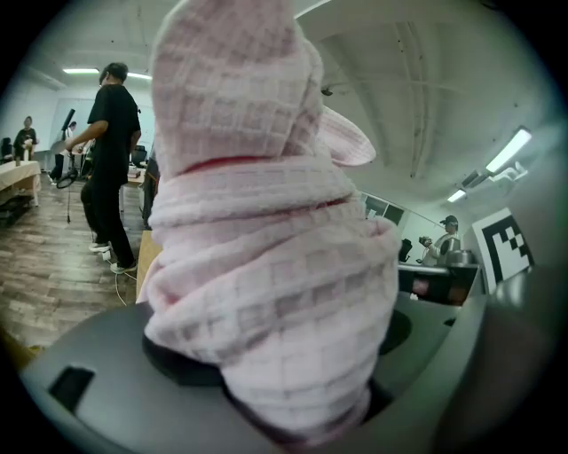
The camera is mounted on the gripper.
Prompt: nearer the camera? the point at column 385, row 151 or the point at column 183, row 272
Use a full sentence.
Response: Of the point at column 385, row 151 and the point at column 183, row 272, nearest the camera position is the point at column 183, row 272.

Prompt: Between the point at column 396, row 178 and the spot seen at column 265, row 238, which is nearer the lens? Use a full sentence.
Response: Weighing the spot seen at column 265, row 238 against the point at column 396, row 178 for camera distance, the nearer is the spot seen at column 265, row 238.

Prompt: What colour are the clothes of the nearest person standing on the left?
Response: The person's clothes are black.

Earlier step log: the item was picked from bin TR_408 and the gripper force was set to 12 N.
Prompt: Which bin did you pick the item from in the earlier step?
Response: The item was picked from bin TR_408.

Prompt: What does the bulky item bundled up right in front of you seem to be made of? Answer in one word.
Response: Fabric

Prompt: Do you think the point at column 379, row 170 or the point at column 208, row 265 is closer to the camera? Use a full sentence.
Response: Checking the point at column 379, row 170 against the point at column 208, row 265, the one with less depth is the point at column 208, row 265.

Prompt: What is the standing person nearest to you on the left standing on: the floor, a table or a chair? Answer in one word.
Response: Floor

